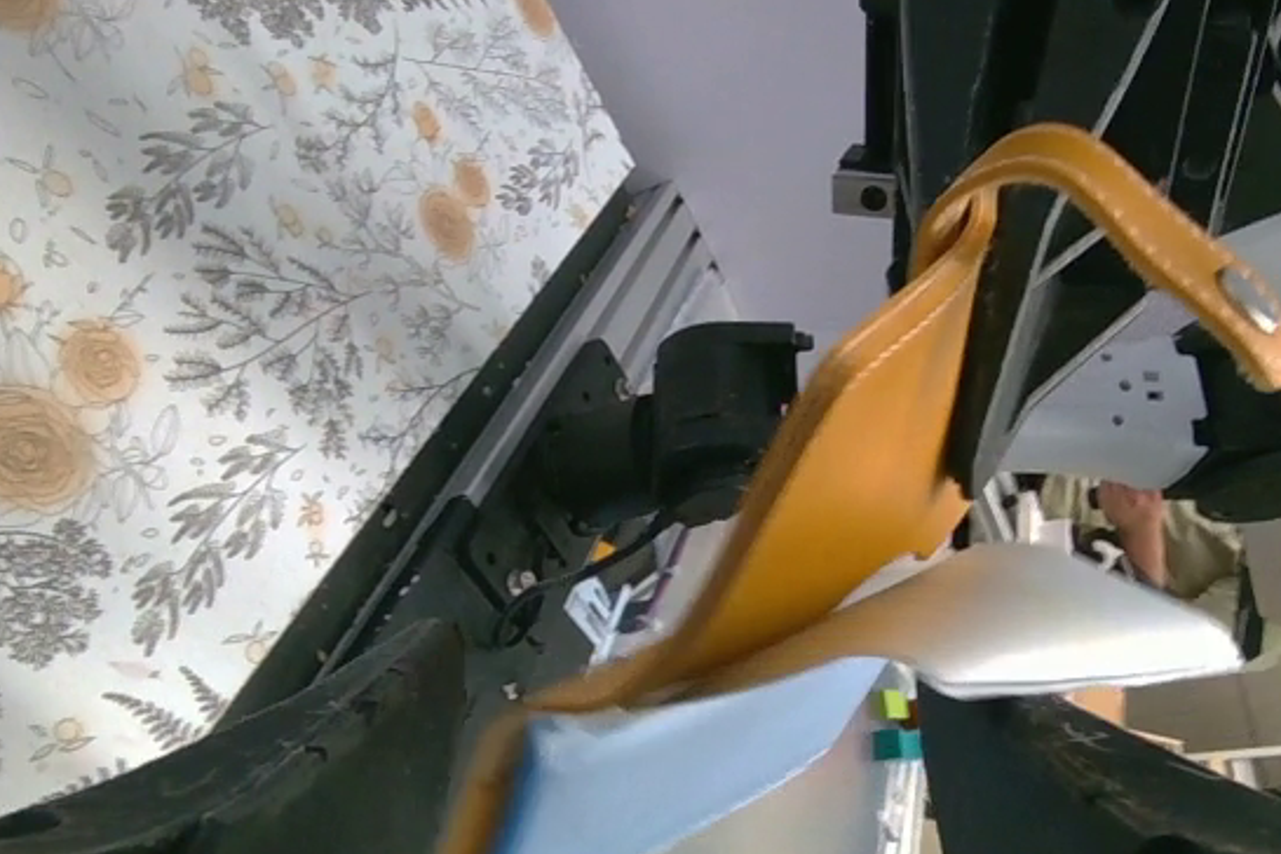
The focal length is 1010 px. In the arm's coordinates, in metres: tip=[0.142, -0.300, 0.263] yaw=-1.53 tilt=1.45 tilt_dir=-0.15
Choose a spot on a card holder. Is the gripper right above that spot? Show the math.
Card holder: pixel (848, 458)
Going straight down, the gripper lands at: (682, 642)
Error right in the image ≈ -0.022 m, after correcting for the viewing angle (in raw pixels, the point is right of the landing spot)
Error up in the image ≈ 0.009 m
Image right, in the arm's axes = (cos(yaw), sin(yaw)) = (cos(-1.53), sin(-1.53)) = (0.041, -0.999)
Image up, in the arm's axes = (-sin(yaw), cos(yaw)) = (0.999, 0.041)
Move = error right · image right + error up · image up = -0.022 · (0.041, -0.999) + 0.009 · (0.999, 0.041) = (0.008, 0.022) m
Goal = tip + move = (0.142, -0.300) + (0.008, 0.022) = (0.150, -0.278) m
Distance to move = √(0.008² + 0.022²) = 0.023 m
Lined up (within 0.02 m)? 0.023 ≥ 0.02, so no
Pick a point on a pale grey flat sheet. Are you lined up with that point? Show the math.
Pale grey flat sheet: pixel (1059, 622)
Going straight down, the gripper lands at: (682, 642)
Error right in the image ≈ -0.004 m
Error up in the image ≈ -0.010 m
Image right, in the arm's axes = (cos(yaw), sin(yaw)) = (cos(-1.53), sin(-1.53)) = (0.041, -0.999)
Image up, in the arm's axes = (-sin(yaw), cos(yaw)) = (0.999, 0.041)
Move = error right · image right + error up · image up = -0.004 · (0.041, -0.999) + (-0.010) · (0.999, 0.041) = (-0.010, 0.004) m
Goal = tip + move = (0.142, -0.300) + (-0.010, 0.004) = (0.132, -0.296) m
Distance to move = √((-0.010)² + 0.004²) = 0.011 m
Lined up (within 0.02 m)? 0.011 < 0.02, so yes
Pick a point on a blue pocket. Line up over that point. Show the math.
Blue pocket: pixel (660, 787)
Going straight down, the gripper lands at: (682, 642)
Error right in the image ≈ -0.013 m
Error up in the image ≈ -0.024 m
Image right, in the arm's axes = (cos(yaw), sin(yaw)) = (cos(-1.53), sin(-1.53)) = (0.041, -0.999)
Image up, in the arm's axes = (-sin(yaw), cos(yaw)) = (0.999, 0.041)
Move = error right · image right + error up · image up = -0.013 · (0.041, -0.999) + (-0.024) · (0.999, 0.041) = (-0.025, 0.012) m
Goal = tip + move = (0.142, -0.300) + (-0.025, 0.012) = (0.117, -0.288) m
Distance to move = √((-0.025)² + 0.012²) = 0.028 m
Lined up already (within 0.02 m)? 0.028 ≥ 0.02, so no
